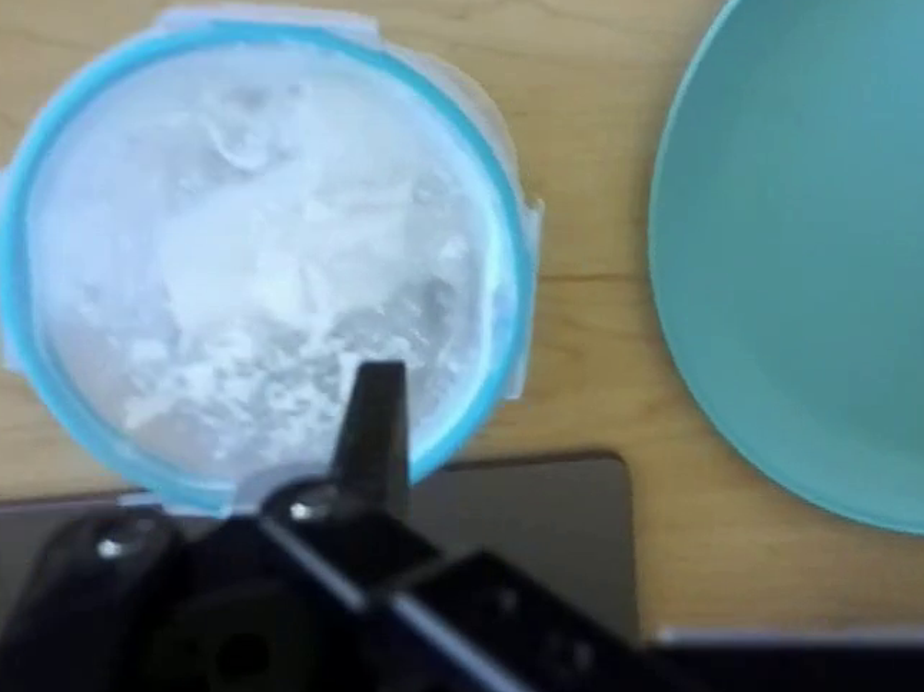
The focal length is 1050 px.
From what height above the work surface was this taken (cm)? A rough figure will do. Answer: 38 centimeters
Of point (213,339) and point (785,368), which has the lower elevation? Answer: point (785,368)
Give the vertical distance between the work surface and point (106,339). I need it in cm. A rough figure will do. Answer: 7 centimeters
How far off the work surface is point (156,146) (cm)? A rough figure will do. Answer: 7 centimeters
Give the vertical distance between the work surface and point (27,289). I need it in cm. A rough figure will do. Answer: 8 centimeters
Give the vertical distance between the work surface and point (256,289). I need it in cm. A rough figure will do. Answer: 7 centimeters
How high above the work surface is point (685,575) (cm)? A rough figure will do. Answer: 0 centimeters
